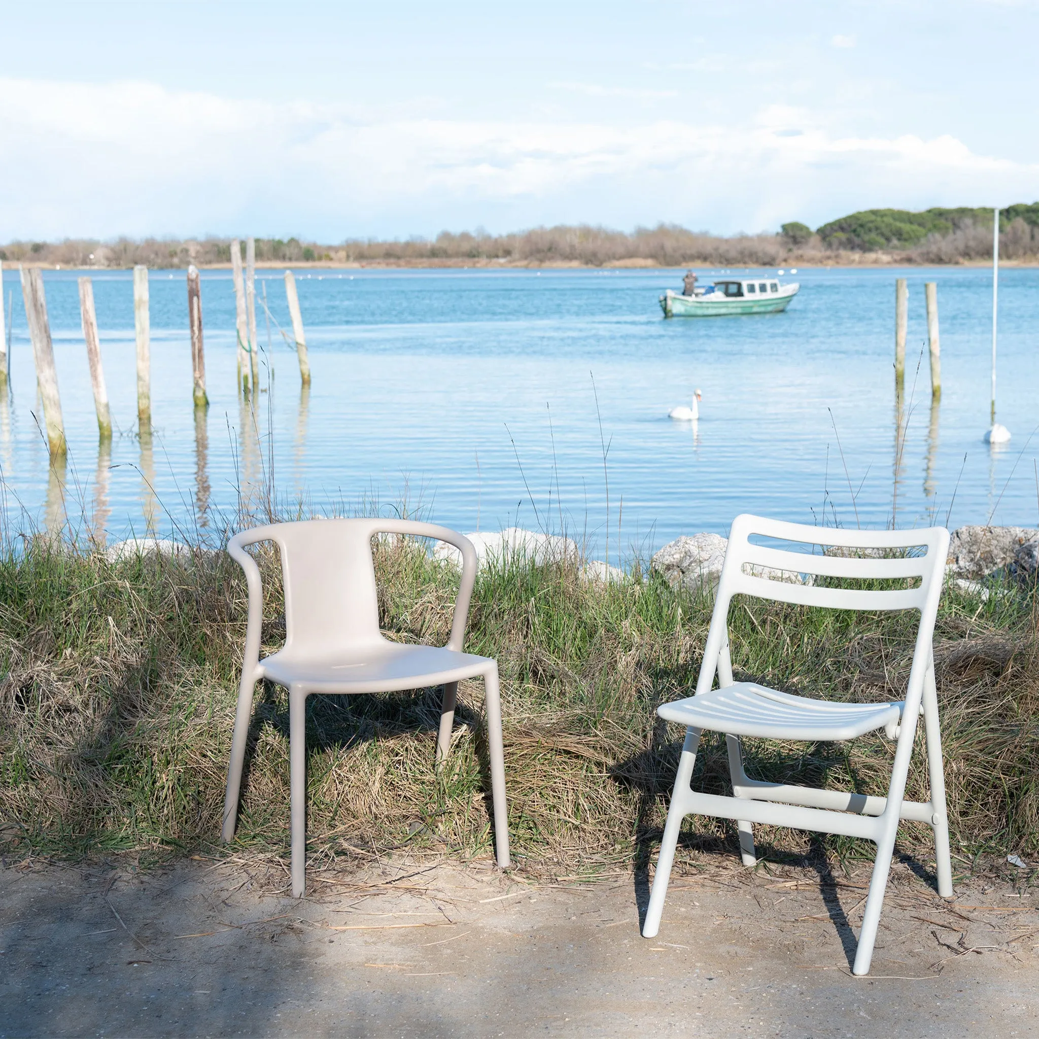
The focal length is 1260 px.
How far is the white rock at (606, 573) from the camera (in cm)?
571.5
